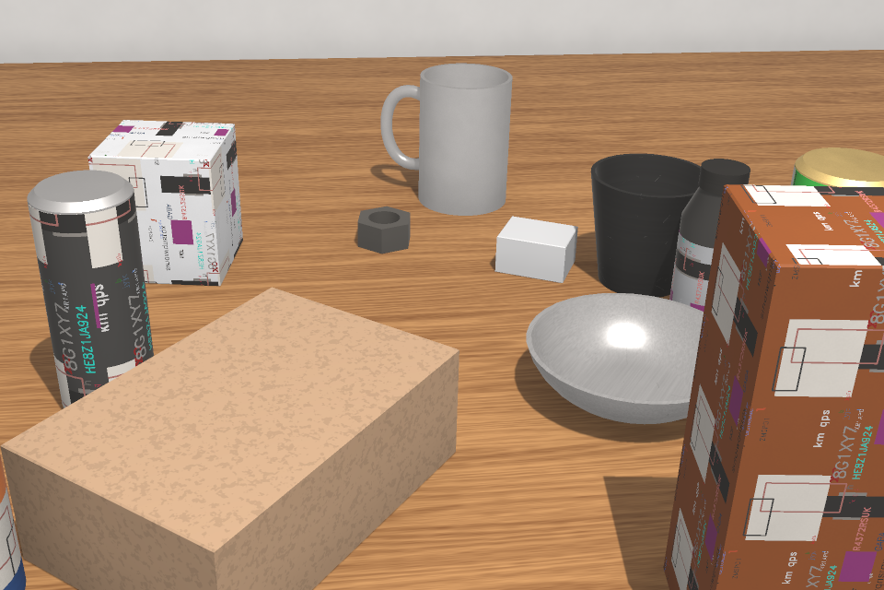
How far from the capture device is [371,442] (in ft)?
1.605

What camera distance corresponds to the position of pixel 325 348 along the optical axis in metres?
0.541

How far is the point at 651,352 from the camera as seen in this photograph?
65.9 cm

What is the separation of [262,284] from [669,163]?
0.304 m

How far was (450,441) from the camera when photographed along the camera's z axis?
56.4cm

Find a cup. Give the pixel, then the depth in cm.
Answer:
(640, 219), 70.3 cm

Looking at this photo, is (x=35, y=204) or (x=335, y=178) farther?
(x=335, y=178)

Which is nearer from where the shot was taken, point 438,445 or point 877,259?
point 877,259

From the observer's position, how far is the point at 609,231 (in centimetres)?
72.4

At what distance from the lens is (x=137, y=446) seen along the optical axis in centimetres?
46.2

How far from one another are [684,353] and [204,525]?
34.1 cm

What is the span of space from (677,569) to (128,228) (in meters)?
0.321

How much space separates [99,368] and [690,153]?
2.075 ft

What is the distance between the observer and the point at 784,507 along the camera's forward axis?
1.278ft

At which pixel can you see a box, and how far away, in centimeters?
[237,454], 45.9 centimeters

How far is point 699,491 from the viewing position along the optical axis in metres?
0.434

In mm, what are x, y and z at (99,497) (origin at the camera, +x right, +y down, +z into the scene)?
(-141, 83, 434)

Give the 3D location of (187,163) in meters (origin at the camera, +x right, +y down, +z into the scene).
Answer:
(-0.169, -0.087, 0.698)

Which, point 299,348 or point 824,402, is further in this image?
point 299,348
